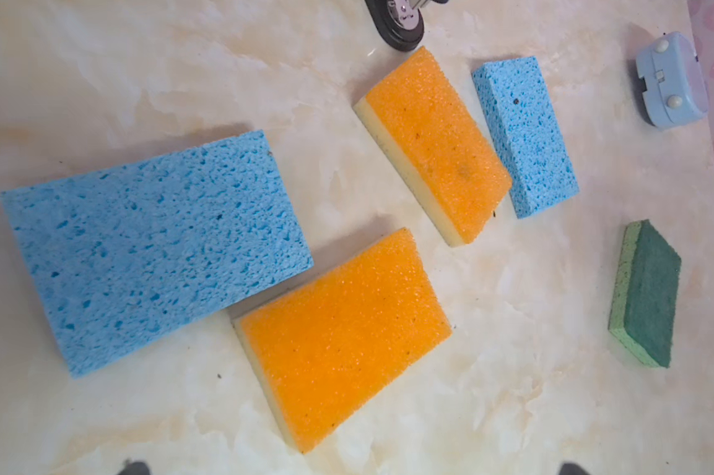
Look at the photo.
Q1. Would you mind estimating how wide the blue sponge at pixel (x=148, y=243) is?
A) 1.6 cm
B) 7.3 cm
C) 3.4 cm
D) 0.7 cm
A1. B

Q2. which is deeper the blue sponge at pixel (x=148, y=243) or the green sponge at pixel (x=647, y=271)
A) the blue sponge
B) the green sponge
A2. B

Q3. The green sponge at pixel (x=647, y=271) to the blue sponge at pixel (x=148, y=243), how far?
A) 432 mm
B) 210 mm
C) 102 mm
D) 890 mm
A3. A

